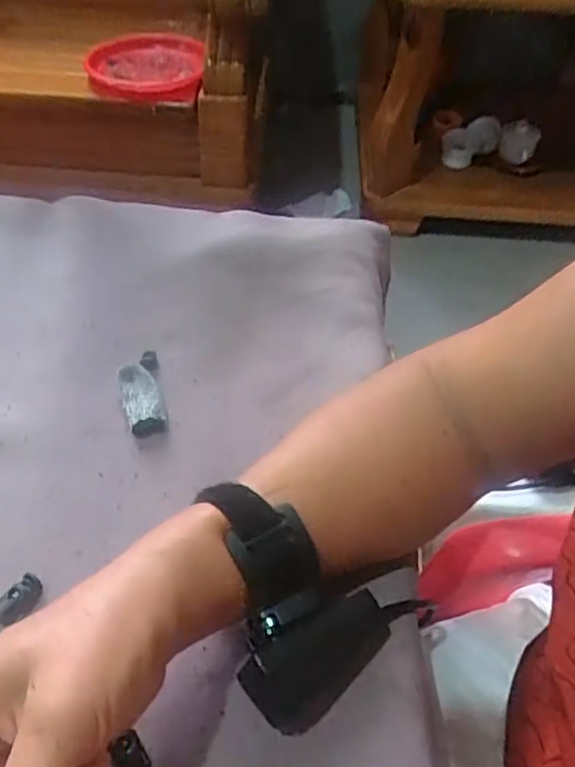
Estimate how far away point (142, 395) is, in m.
0.433
